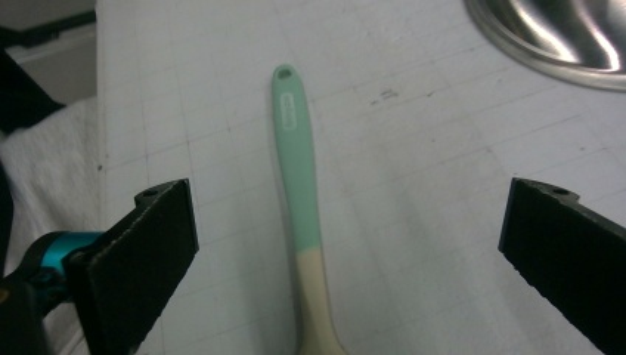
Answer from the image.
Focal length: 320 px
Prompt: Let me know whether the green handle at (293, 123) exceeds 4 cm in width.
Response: No.

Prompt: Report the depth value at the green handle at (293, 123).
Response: 17.2 cm.

